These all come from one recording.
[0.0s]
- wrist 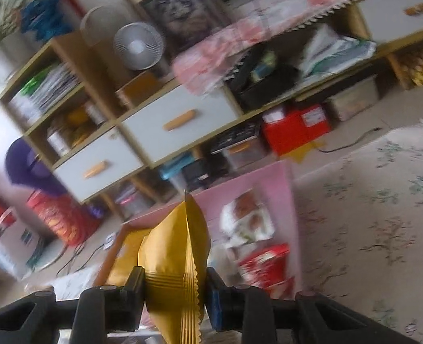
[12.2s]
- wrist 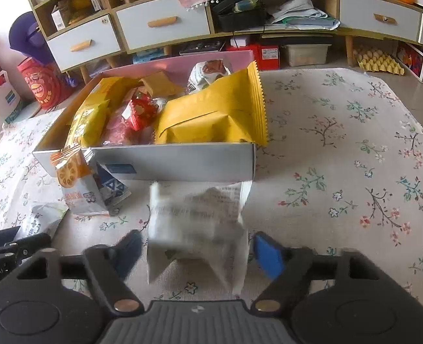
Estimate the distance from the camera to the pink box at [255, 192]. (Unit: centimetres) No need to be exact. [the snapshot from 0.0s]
30
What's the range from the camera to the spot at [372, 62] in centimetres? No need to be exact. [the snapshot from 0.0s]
89
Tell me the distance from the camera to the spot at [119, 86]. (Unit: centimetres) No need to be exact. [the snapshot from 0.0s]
108
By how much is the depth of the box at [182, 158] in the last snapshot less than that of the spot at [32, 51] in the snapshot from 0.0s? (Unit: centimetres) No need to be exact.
81
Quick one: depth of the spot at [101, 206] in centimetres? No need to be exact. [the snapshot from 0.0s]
130
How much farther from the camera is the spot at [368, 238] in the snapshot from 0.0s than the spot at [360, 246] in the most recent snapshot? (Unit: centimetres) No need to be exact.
9
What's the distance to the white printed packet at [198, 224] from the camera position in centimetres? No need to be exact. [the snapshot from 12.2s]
13
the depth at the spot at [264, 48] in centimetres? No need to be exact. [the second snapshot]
91
